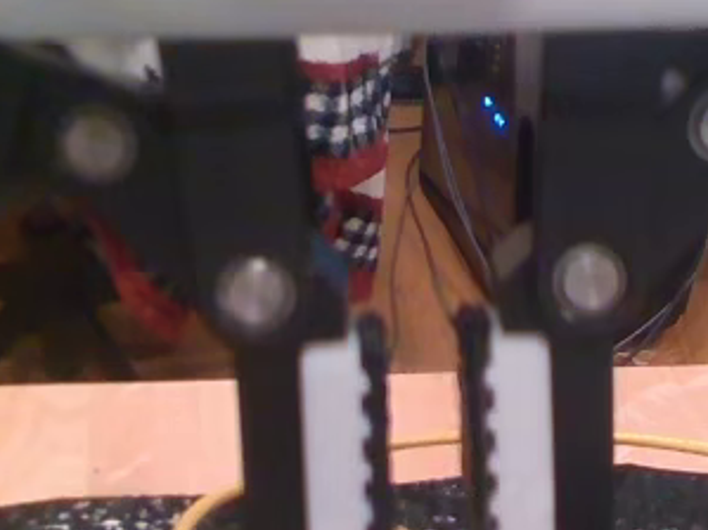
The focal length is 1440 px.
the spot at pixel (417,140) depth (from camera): 100.1 in
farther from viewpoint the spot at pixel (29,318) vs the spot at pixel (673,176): The spot at pixel (29,318)
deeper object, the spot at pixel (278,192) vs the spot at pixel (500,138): The spot at pixel (500,138)
